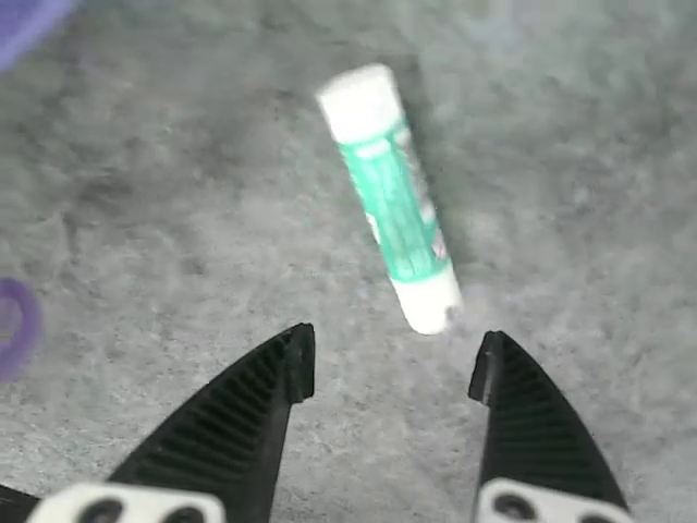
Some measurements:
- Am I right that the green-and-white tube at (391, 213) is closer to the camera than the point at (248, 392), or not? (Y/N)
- N
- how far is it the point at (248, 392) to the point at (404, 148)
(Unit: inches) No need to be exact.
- My estimate is 3in.
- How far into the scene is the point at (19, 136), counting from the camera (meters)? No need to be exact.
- I'd estimate 0.15m.
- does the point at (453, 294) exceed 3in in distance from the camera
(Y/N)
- Y
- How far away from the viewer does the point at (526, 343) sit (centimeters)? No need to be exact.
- 18cm.
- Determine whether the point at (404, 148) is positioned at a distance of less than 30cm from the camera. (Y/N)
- Y
